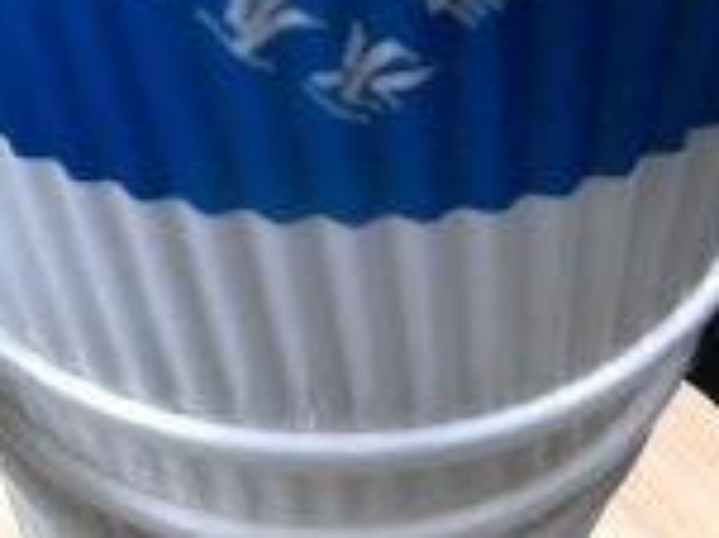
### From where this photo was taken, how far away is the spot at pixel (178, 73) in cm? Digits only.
4.9

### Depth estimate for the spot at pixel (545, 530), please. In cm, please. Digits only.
8.4

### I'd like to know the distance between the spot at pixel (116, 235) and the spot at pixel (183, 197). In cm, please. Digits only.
0.6

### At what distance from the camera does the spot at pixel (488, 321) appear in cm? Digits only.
6.2

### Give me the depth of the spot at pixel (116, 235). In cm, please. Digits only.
5.7

